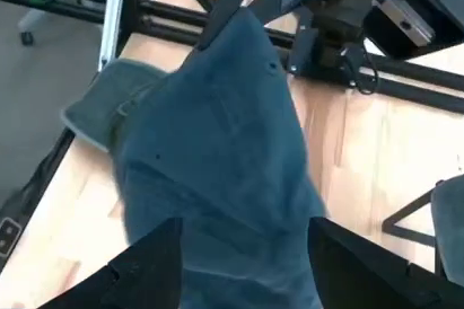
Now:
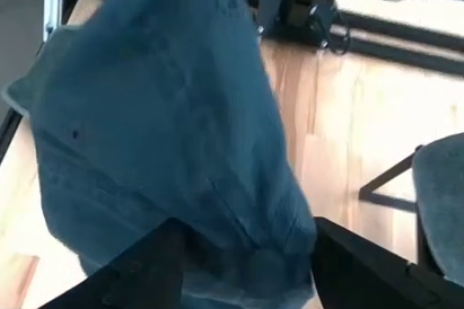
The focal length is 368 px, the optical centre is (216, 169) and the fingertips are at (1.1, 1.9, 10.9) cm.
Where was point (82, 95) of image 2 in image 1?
[164, 130]
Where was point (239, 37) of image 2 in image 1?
[277, 91]
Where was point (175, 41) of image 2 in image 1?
[233, 93]
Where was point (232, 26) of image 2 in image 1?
[272, 83]
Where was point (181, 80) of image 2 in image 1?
[235, 120]
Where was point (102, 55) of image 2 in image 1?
[180, 103]
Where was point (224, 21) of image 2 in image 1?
[266, 79]
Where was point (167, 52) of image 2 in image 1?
[227, 101]
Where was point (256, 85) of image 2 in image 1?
[288, 125]
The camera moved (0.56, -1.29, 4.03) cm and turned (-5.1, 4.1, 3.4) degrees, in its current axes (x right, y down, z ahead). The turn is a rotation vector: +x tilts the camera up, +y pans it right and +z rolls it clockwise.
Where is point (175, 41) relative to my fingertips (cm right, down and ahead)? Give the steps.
Same point in image 1: (233, 93)
Lens distortion: small
Without the rotation = (233, 93) rotated by (5.1, -4.1, -3.4) degrees = (201, 58)
Parallax in x = 201 - 175 = 26 px
Pixels from centre = 201 - 216 = -15 px
Depth = (focal length * move right - pixels from centre * move ahead) / parallax = (368 * 0.56 - (-15) * 4.03) / 26 = (206.08 - (-60.45)) / 26 = 266.53 / 26 = 10.3 cm
Right of the camera = (x - centre x) * depth / focal length = (175 - 216) * 10.3 / 368 = -1.1 cm
Down from the camera = (y - centre y) * depth / focal length = (41 - 169) * 10.3 / 368 = -3.6 cm
From the fingertips = (right, down, depth) - fingertips = (-1.1, -3.6, 10.3) - (1.1, 1.9, 10.9) = (-2.2, -5.5, -0.6) cm
Between the fingers? no
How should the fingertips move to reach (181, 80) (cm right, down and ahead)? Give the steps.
Same point in image 1: (235, 120)
Lens distortion: small
Without the rotation = (235, 120) rotated by (5.1, -4.1, -3.4) degrees = (205, 86)
Parallax in x = 205 - 181 = 24 px
Pixels from centre = 205 - 216 = -11 px
Depth = (focal length * move right - pixels from centre * move ahead) / parallax = (368 * 0.56 - (-11) * 4.03) / 24 = (206.08 - (-44.33)) / 24 = 250.41 / 24 = 10.4 cm
Right of the camera = (x - centre x) * depth / focal length = (181 - 216) * 10.4 / 368 = -1.0 cm
Down from the camera = (y - centre y) * depth / focal length = (80 - 169) * 10.4 / 368 = -2.5 cm
From the fingertips = (right, down, depth) - fingertips = (-1.0, -2.5, 10.4) - (1.1, 1.9, 10.9) = (-2.1, -4.4, -0.5) cm
Between the fingers? no
